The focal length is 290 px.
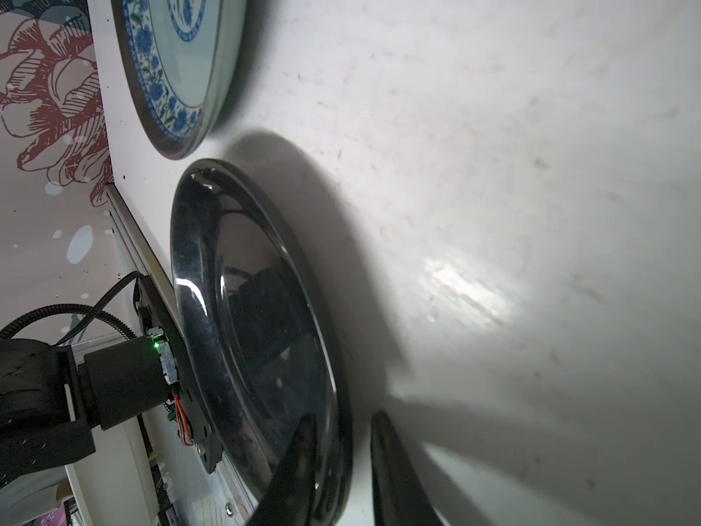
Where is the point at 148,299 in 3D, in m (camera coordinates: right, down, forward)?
(-0.204, 0.034, 0.295)

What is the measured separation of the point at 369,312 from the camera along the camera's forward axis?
0.09 m

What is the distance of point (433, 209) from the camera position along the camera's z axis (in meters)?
0.07

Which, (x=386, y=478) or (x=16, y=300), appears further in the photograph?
(x=16, y=300)

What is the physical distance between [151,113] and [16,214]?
41.3 centimetres

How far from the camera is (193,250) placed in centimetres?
15.4

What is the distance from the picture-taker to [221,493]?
0.26 metres

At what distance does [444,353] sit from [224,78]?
101 mm

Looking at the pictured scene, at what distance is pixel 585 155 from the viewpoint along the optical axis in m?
0.05

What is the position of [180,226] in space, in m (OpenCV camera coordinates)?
(-0.088, -0.018, 0.150)

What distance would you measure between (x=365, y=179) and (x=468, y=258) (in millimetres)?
32

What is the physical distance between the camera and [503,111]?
52mm

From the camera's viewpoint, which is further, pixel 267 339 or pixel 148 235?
pixel 148 235

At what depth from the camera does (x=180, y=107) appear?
148 mm

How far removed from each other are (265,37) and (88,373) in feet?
0.91

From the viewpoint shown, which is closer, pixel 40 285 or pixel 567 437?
pixel 567 437

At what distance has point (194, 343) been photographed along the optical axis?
0.584ft
